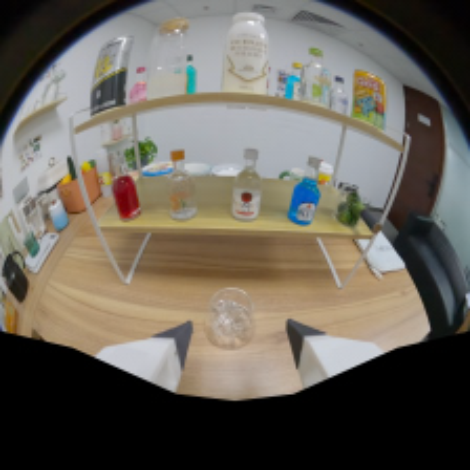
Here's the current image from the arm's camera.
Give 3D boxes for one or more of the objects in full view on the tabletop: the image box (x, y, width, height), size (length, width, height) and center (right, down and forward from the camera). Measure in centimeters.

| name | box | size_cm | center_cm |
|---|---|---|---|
| clear glass cup | [204, 287, 50, 63] | [7.9, 7.2, 7.5] | [-0.7, 13.6, 26.2] |

